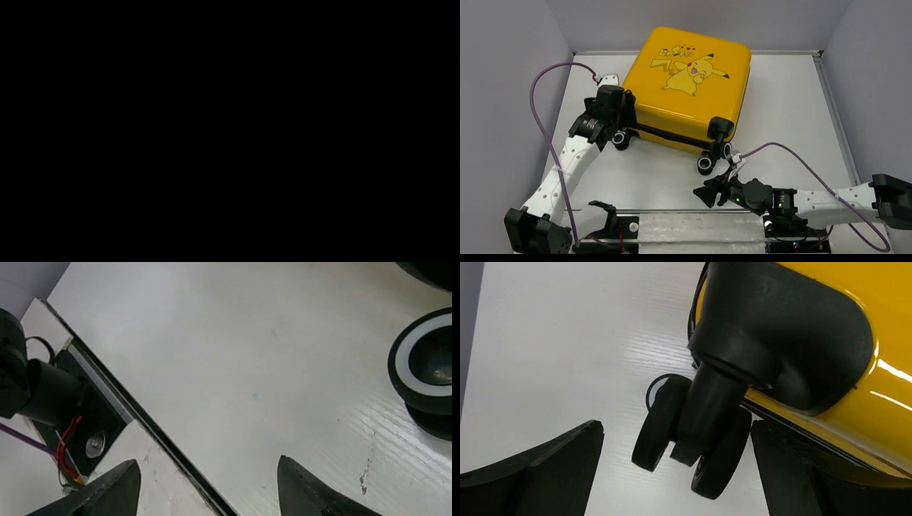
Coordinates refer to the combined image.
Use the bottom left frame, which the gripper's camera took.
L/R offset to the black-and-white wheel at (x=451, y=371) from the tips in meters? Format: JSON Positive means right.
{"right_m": 0.114}
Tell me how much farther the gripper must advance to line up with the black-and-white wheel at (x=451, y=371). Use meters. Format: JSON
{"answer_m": 0.046}
